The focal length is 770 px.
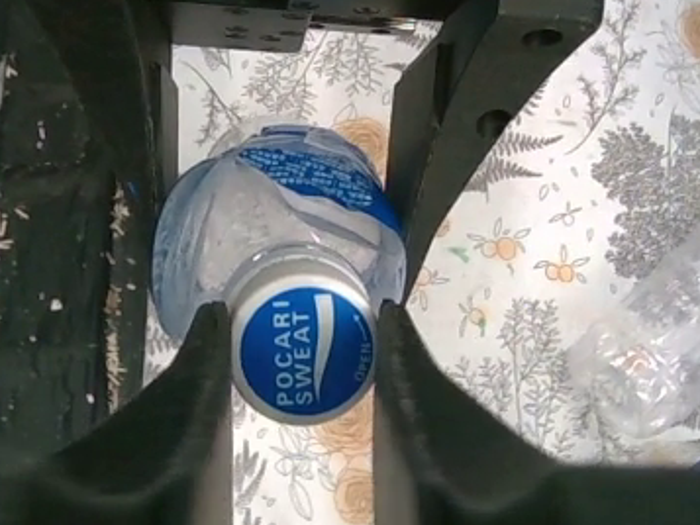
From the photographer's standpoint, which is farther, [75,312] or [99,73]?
[75,312]

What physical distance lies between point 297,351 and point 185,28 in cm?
11.6

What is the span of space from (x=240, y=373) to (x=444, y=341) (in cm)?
32.8

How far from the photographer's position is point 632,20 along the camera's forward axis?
47.7 centimetres

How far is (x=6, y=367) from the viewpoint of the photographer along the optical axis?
394 mm

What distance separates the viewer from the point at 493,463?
7.7 centimetres

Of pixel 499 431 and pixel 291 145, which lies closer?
pixel 499 431

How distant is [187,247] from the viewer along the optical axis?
18.1 cm

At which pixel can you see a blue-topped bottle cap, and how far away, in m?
(304, 351), 0.134 m

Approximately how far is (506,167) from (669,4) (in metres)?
0.158

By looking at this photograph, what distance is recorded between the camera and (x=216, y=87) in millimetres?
433

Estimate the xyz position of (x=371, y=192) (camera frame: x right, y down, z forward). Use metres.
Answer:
(0.006, -0.018, 0.201)

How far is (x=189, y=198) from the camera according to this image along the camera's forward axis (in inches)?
7.32

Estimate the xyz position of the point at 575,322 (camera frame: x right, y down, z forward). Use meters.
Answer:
(0.125, 0.033, 0.437)

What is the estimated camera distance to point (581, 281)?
44.1cm

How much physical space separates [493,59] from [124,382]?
304 mm

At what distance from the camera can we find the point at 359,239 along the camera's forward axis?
0.183m

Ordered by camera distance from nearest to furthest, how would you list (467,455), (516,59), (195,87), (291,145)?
(467,455), (516,59), (291,145), (195,87)
